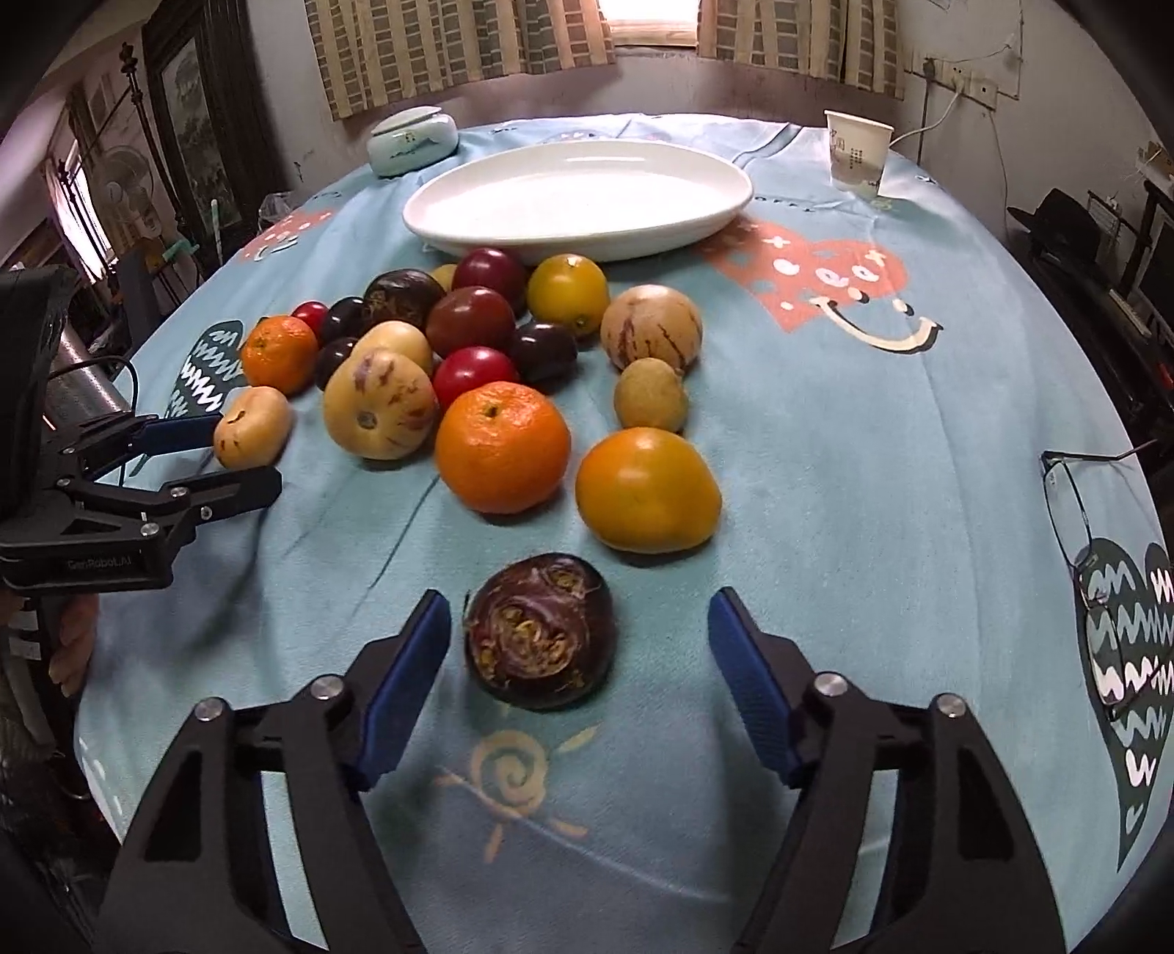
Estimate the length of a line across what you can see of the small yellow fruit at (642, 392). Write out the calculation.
Actual span ~ 2.6 cm
Edge pixels: (614, 390), (687, 397)
Span in pixels = sqrt((687 - 614)**2 + (397 - 390)**2) = 73 px
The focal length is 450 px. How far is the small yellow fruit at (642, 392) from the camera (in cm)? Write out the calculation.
Distance = focal length * actual span / span in pixels = 450 * 2.6 / 73 = 16.0 cm
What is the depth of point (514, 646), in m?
0.107
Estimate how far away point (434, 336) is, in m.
0.184
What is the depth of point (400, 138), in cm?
44.6
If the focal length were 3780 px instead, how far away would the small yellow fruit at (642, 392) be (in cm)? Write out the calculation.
Distance = focal length * actual span / span in pixels = 3780 * 2.6 / 73 = 134.6 cm
